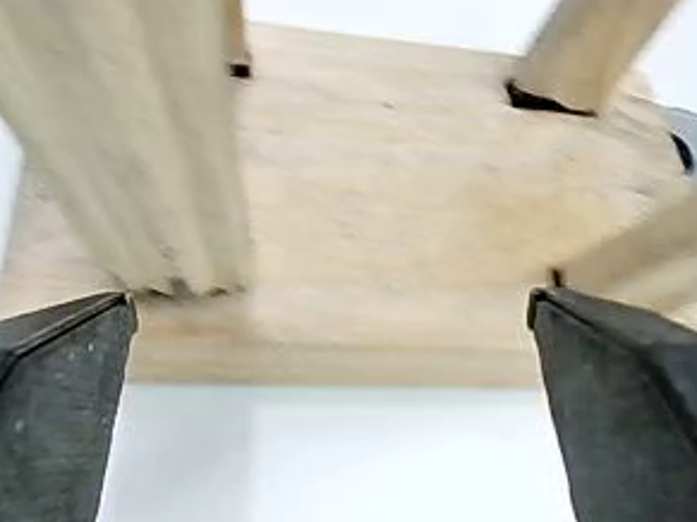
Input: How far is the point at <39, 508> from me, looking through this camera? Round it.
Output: Approximately 0.07m.
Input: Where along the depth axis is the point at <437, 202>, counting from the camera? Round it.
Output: Roughly 0.23m from the viewpoint.
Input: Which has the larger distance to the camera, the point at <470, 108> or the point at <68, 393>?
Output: I'd go with the point at <470, 108>.
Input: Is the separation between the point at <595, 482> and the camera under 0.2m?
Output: Yes.
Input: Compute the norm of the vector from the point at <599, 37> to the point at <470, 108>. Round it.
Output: They're about 0.05m apart.
